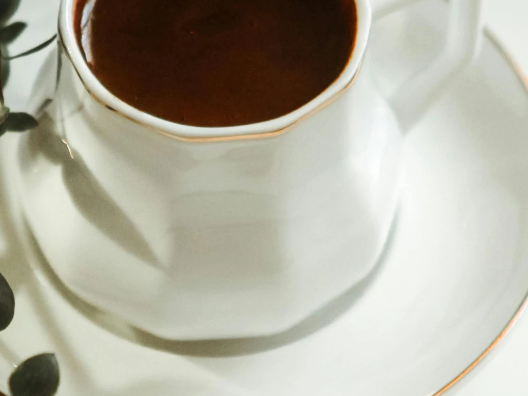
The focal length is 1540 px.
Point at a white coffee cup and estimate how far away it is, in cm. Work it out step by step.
Position in the image: (234, 180)
Endpoints: (52, 266), (478, 36)
Span in pixels = √((478 - 52)² + (266 - 36)²) = 484 px
Physical span ≈ 8.8 cm
Depth = focal length · physical span / span in pixels = 1540 · 8.8 / 484 = 28.0 cm
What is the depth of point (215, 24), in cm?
28.7
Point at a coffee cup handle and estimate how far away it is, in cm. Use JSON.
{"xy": [460, 23], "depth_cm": 29.2}
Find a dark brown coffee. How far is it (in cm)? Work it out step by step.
Position in the image: (216, 19)
Endpoints: (77, 11), (354, 23)
Span in pixels = √((354 - 77)² + (23 - 11)²) = 277 px
Physical span ≈ 5.2 cm
Depth = focal length · physical span / span in pixels = 1540 · 5.2 / 277 = 28.9 cm
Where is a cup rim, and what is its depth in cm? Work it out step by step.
Position in the image: (196, 130)
Endpoints: (57, 20), (368, 20)
Span in pixels = 368 - 57 = 311 px
Physical span ≈ 5.6 cm
Depth = focal length · physical span / span in pixels = 1540 · 5.6 / 311 = 27.7 cm
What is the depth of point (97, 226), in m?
0.281
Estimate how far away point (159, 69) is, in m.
0.279
